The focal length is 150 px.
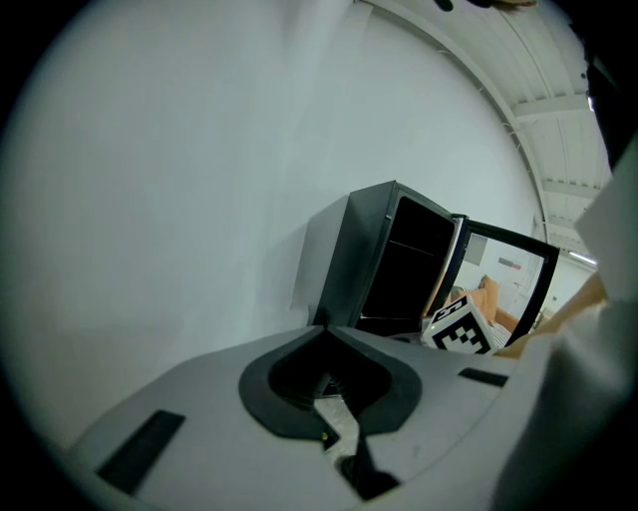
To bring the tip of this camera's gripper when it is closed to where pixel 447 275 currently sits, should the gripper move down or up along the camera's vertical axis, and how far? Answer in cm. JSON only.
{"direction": "down", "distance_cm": 3.5}

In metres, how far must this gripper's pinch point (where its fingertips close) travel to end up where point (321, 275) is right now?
0.696

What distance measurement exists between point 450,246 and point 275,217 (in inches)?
28.87

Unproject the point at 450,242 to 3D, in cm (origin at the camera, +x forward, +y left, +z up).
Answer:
(49.9, -51.9, 4.8)

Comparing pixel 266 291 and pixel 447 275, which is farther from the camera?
pixel 266 291

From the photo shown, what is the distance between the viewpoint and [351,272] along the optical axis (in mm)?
552

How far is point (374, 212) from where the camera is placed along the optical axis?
18.57 inches

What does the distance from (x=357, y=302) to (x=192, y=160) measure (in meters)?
0.567

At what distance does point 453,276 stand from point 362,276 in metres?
0.388

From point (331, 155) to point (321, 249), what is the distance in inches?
18.36

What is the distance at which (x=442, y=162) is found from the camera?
74.9 cm

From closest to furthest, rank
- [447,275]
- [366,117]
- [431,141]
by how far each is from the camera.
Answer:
1. [447,275]
2. [366,117]
3. [431,141]

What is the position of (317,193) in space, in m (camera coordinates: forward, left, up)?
(0.688, 0.020, 0.291)

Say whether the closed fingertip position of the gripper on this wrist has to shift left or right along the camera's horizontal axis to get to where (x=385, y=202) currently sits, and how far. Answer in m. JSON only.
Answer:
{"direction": "right", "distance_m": 0.183}

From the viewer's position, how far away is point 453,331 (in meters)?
0.116

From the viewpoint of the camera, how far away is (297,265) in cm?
69.6

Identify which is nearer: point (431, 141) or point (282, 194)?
point (282, 194)

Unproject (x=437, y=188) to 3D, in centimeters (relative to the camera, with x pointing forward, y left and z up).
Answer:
(79.4, -75.3, 43.0)

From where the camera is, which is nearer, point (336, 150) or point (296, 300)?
point (336, 150)

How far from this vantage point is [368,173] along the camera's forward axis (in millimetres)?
701

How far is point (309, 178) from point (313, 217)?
18.6 centimetres

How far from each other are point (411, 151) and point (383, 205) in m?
0.624

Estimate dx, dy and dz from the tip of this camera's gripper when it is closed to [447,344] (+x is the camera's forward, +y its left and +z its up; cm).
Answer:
(0.6, -12.3, -4.2)

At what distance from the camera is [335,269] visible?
710 millimetres

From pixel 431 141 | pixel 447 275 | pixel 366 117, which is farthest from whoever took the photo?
pixel 431 141

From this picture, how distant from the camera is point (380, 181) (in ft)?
2.374

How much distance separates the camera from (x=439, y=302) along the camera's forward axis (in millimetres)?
521
